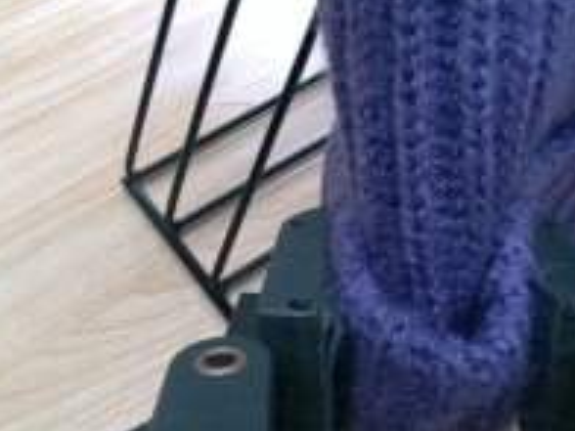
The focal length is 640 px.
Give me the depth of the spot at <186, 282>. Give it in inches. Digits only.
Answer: 9.2
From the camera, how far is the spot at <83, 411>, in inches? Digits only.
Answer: 8.2
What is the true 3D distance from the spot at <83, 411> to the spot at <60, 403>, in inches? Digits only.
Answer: 0.3
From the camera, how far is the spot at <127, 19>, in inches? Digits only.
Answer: 12.5
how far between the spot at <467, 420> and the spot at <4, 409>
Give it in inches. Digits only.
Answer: 7.0
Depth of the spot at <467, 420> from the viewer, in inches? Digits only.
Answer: 3.0
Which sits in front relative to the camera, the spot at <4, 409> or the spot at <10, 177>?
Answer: spot at <4, 409>
